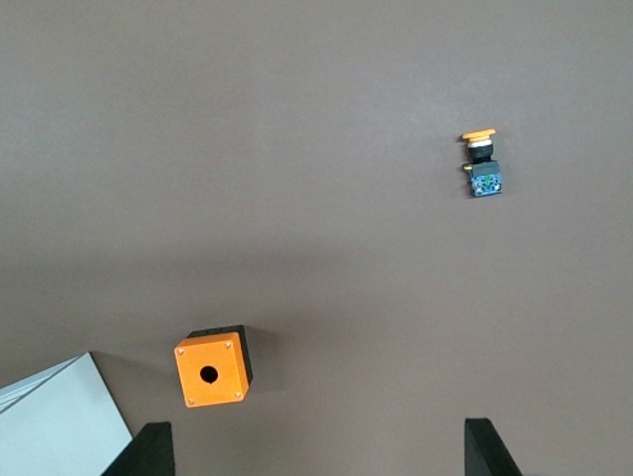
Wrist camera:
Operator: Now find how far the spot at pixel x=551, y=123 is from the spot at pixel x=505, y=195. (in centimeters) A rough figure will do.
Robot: About 10 centimeters
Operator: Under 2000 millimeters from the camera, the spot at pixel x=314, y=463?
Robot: Yes
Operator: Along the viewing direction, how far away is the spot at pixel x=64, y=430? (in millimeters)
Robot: About 565 millimeters
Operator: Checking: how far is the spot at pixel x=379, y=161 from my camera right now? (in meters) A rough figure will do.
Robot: About 0.61 meters
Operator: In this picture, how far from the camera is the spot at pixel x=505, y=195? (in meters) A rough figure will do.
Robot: About 0.60 meters
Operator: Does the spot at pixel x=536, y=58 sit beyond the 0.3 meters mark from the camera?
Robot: Yes
